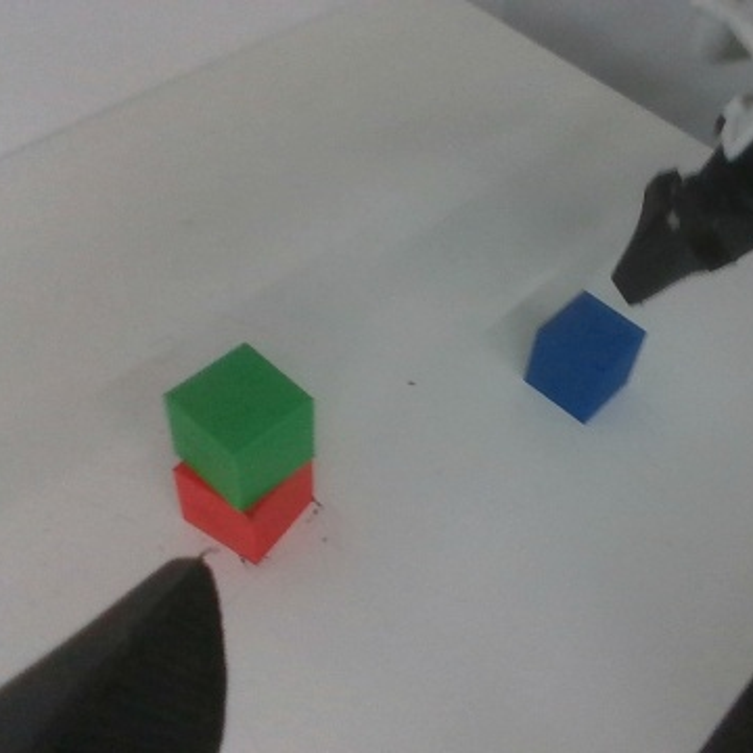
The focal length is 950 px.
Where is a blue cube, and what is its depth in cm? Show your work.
Position in the image: (588, 341)
Edge pixels: (550, 399), (615, 312)
Span in pixels = sqrt((615 - 550)**2 + (399 - 312)**2) = 109 px
Real span ~ 6.8 cm
Distance = focal length * real span / span in pixels = 950 * 6.8 / 109 = 59.3 cm
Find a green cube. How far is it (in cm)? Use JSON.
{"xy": [239, 408], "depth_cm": 43.7}
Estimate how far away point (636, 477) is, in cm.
57.9
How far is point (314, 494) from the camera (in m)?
0.544
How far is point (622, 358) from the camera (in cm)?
57.0
